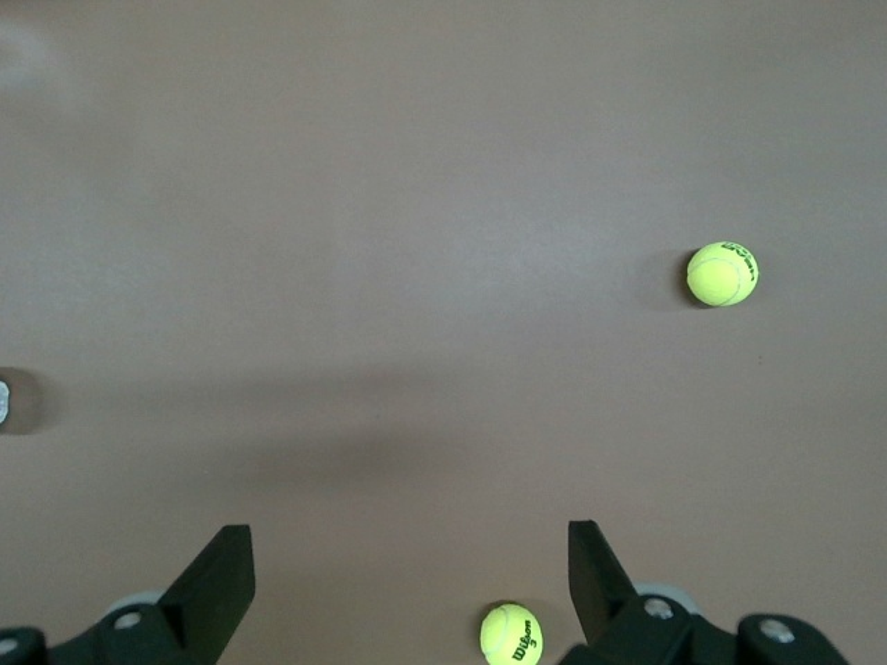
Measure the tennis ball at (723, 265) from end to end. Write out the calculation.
Physical span: about 6.5 cm
Opposite edges: (723, 241), (723, 305)
Span in pixels = 305 - 241 = 64 px
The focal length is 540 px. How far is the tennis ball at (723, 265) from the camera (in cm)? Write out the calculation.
Distance from the camera = focal length * physical span / span in pixels = 540 * 6.5 / 64 = 54.8 cm
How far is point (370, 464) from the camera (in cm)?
60.7
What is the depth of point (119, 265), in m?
0.591
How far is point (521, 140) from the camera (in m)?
0.579
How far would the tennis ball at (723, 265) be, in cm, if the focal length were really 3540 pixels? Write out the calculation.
Distance from the camera = focal length * physical span / span in pixels = 3540 * 6.5 / 64 = 359.5 cm
